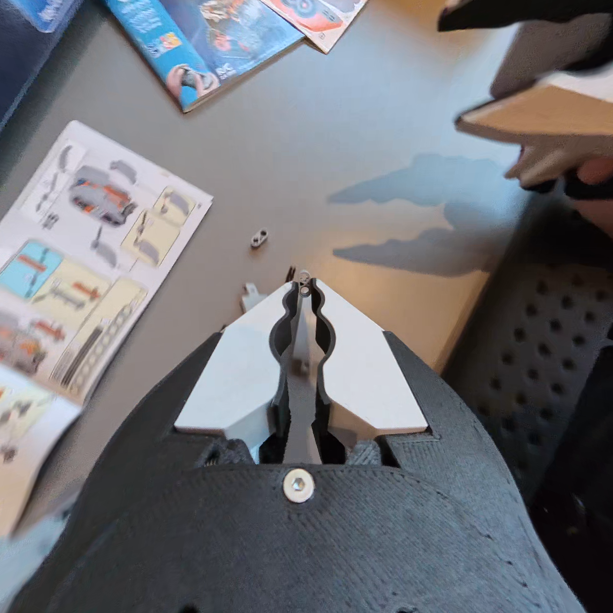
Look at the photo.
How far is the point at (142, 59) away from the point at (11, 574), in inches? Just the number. 13.1
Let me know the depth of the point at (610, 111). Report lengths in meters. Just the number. 0.085
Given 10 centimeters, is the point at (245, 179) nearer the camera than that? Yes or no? no
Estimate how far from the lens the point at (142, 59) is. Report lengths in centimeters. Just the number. 21.1
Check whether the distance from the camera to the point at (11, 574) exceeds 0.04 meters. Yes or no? yes
